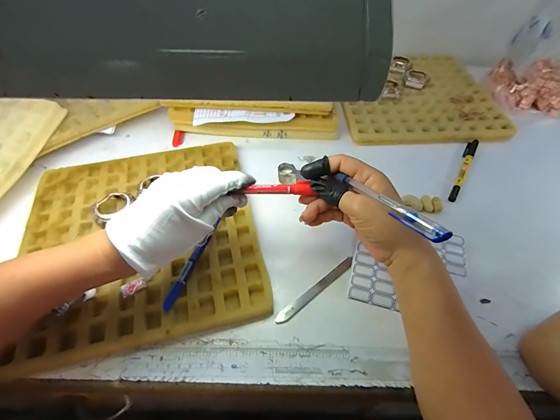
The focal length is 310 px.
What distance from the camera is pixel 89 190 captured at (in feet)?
1.31

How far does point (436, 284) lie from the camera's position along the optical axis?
26.2 cm

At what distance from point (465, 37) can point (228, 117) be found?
1.783 ft

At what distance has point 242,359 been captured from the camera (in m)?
0.29

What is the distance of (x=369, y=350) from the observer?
30.0cm

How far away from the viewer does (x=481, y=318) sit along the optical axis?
1.049 feet

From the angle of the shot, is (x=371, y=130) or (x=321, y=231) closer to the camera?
(x=321, y=231)

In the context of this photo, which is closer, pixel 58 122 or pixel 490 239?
pixel 490 239

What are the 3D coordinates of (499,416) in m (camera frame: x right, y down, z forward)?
(0.161, 0.152, 0.227)

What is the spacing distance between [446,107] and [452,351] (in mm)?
417

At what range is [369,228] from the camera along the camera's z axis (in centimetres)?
27.4

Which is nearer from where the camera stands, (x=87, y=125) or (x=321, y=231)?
(x=321, y=231)

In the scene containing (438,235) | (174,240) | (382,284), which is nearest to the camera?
(438,235)

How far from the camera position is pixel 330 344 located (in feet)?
1.00

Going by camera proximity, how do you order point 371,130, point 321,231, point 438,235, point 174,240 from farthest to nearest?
point 371,130
point 321,231
point 174,240
point 438,235

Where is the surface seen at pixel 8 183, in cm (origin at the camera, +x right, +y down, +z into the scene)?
(-33.6, -3.2, 38.2)

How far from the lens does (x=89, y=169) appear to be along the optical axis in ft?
1.38

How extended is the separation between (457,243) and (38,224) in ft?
1.61

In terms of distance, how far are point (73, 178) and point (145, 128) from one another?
141mm

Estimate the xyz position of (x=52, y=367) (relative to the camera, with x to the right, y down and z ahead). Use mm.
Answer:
(-205, 142, 278)

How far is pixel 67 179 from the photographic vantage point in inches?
16.15

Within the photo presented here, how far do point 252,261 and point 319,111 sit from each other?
0.807 ft

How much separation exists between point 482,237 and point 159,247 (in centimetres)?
38.0
